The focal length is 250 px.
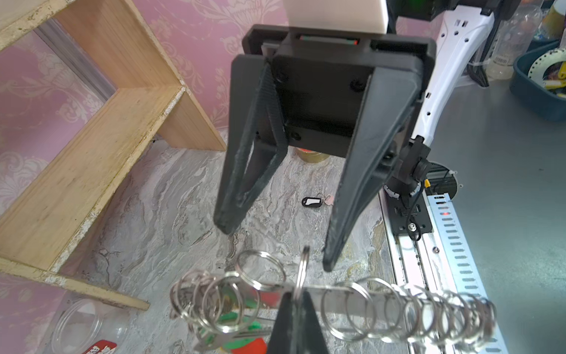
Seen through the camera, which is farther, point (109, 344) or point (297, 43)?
point (109, 344)

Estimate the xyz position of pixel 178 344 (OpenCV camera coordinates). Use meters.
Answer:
(-0.188, 0.283, 0.488)

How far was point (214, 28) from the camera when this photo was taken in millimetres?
603

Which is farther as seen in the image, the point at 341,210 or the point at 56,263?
the point at 56,263

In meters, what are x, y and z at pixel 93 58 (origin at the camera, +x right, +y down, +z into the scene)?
(-0.417, -0.246, 0.564)

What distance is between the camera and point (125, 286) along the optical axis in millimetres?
584

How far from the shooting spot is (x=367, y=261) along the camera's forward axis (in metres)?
0.463

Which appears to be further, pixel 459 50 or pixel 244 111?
pixel 459 50

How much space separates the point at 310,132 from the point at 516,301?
44.7 cm

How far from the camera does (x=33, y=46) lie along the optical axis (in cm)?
60.2

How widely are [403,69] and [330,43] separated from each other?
3.7 cm

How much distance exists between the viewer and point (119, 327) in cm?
51.6

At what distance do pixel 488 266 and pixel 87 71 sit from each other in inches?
39.50

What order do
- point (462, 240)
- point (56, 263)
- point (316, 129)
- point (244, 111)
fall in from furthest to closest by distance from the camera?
1. point (462, 240)
2. point (56, 263)
3. point (316, 129)
4. point (244, 111)

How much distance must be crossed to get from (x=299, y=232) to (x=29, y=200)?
49.1cm

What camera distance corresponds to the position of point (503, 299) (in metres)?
0.376

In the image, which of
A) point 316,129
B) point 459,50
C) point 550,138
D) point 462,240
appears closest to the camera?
point 316,129

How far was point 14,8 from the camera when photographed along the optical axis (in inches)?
14.32

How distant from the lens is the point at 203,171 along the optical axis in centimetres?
70.6

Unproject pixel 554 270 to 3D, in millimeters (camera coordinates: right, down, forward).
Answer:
(421, 134, 373)

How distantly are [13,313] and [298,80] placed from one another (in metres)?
0.751

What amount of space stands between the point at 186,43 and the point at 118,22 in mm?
191

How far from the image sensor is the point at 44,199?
1.529 feet
